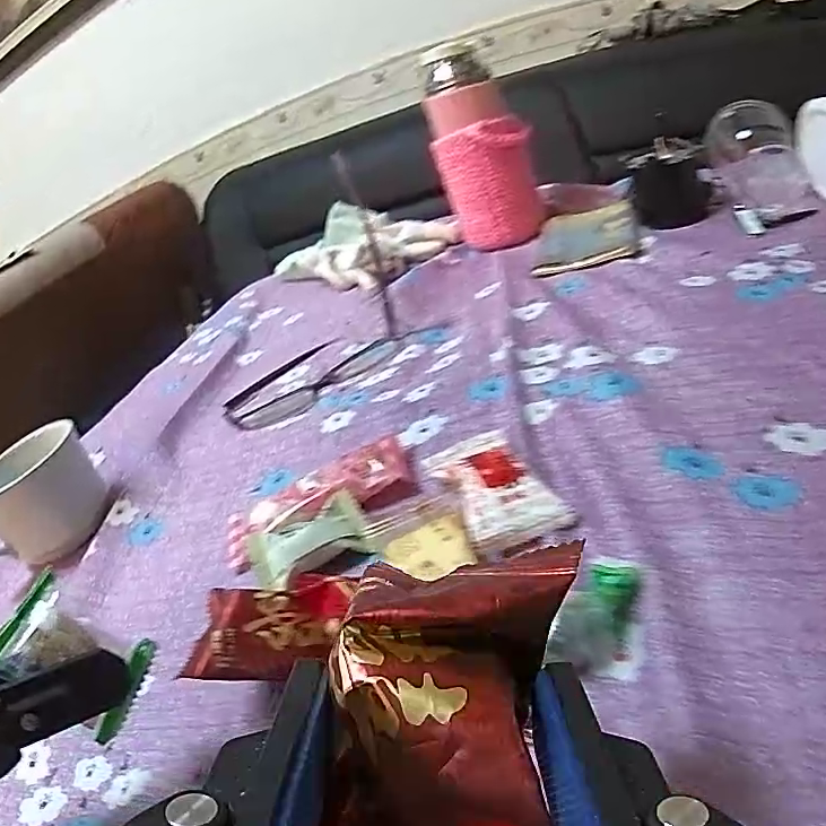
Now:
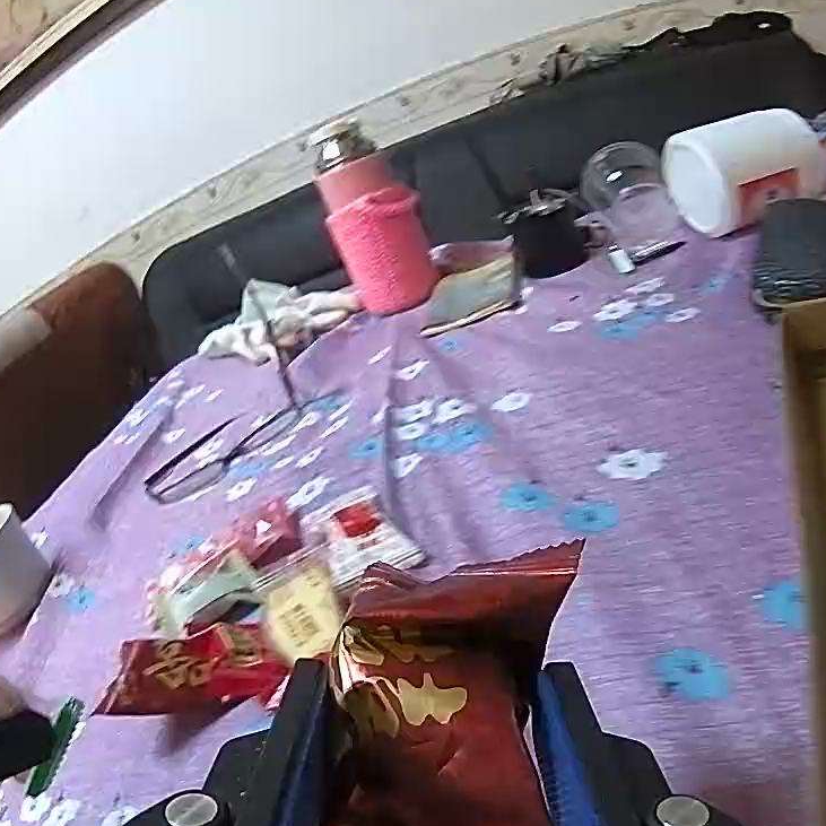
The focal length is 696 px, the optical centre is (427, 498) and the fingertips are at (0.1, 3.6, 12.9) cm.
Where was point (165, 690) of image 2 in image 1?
[268, 652]
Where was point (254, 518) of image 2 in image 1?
[366, 455]
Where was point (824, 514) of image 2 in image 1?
out of view
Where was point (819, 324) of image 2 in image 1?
out of view
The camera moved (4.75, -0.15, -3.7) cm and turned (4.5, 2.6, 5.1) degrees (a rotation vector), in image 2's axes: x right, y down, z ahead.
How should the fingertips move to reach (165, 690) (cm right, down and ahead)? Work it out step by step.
Match in image 1: (268, 652)
Lens distortion: too large to triangulate
Depth by eye ≈ 26.3 cm
Right of the camera ≈ -10.7 cm
Down from the camera ≈ 7.9 cm
Offset = (right, down, depth) − fingertips = (-10.7, 7.9, 26.3) − (0.1, 3.6, 12.9) = (-10.8, 4.3, 13.4) cm
Would the fingertips close on that exact spot? no
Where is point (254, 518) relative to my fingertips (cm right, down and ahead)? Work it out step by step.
Match in image 1: (366, 455)
Lens distortion: small
With the camera's turn undone = (366, 455) rotated by (-4.5, -2.6, -5.1) degrees = (333, 517)
Parallax in x = 333 − 254 = 79 px
Pixels from centre = 333 − 427 = -94 px
Depth = (focal length × move right − pixels from centre × move ahead) / parallax = (696 × 4.75 − (-94) × (-3.7)) / 79 = (3306 − 347.8) / 79 = 2958.2 / 79 = 37.4 cm
Right of the camera ≈ -9.5 cm
Down from the camera ≈ 1.1 cm
Offset = (right, down, depth) − fingertips = (-9.5, 1.1, 37.4) − (0.1, 3.6, 12.9) = (-9.6, -2.5, 24.5) cm
Would the fingertips close on that exact spot? no
